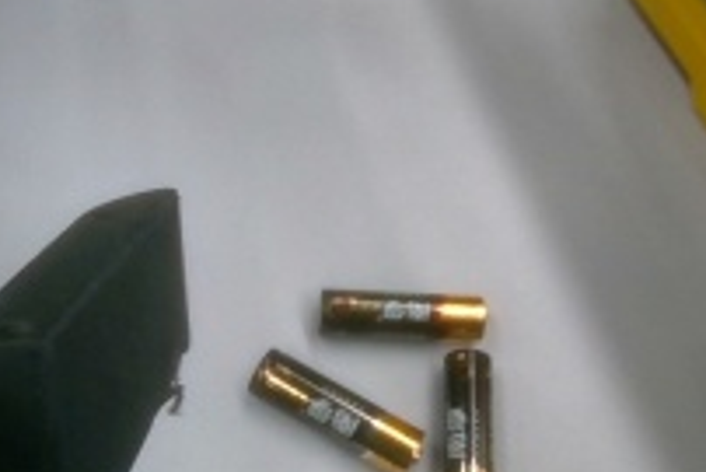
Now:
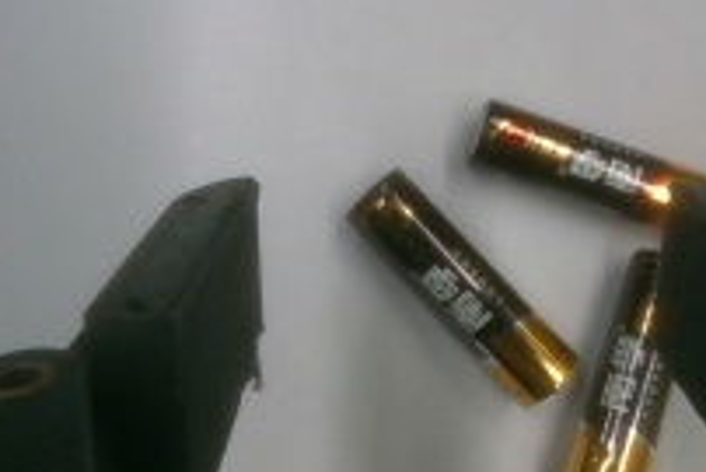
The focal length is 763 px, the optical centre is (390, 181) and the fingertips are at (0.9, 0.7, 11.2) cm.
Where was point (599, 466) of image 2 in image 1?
out of view
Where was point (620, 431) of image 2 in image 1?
[466, 470]
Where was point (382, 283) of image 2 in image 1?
[277, 425]
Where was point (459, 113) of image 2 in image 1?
[305, 305]
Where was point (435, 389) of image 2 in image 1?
out of view
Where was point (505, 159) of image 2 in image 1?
[341, 322]
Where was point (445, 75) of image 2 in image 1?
[290, 283]
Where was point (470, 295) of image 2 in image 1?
[342, 411]
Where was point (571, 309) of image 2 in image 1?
[412, 404]
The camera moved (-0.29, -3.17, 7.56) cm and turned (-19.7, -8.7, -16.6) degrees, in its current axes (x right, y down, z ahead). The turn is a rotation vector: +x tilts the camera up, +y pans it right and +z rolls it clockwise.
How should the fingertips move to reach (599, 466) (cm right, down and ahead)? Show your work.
Match in image 1: out of view, so can't triangulate
Depth by eye ~ 13.2 cm
Right of the camera = (x - centre x) * depth / focal length = (599 - 390) * 13.2 / 763 = 3.6 cm
Down from the camera = (y - centre y) * depth / focal length = (466 - 181) * 13.2 / 763 = 4.9 cm
Offset = (right, down, depth) - fingertips = (3.6, 4.9, 13.2) - (0.9, 0.7, 11.2) = (2.7, 4.2, 2.0) cm
Would closing now pinch that exact spot? no
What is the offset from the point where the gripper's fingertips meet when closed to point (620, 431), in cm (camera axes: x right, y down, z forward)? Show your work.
Match in image 1: (466, 470)
Lens distortion: small
With the camera's turn undone = (466, 470) rotated by (19.7, 8.7, 16.6) degrees = (530, 226)
Parallax in y = 226 - 431 = -205 px
Pixels from centre = 226 - 181 = 45 px
Depth = (focal length * move down - pixels from centre * move ahead) / parallax = (763 * (-3.17) - 45 * 7.56) / (-205) = (-2418.71 - 340.2) / (-205) = -2758.91 / (-205) = 13.5 cm
Right of the camera = (x - centre x) * depth / focal length = (620 - 390) * 13.5 / 763 = 4.1 cm
Down from the camera = (y - centre y) * depth / focal length = (431 - 181) * 13.5 / 763 = 4.4 cm
Offset = (right, down, depth) - fingertips = (4.1, 4.4, 13.5) - (0.9, 0.7, 11.2) = (3.2, 3.7, 2.3) cm
Would closing now pinch that exact spot? no
